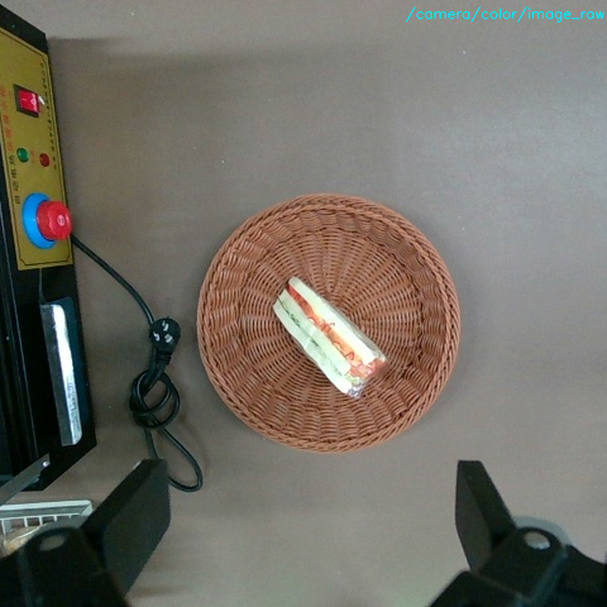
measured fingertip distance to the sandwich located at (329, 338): 0.34 m.
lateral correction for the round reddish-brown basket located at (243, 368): 0.12 m to the left.
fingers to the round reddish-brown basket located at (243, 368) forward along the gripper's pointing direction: 0.42 m.
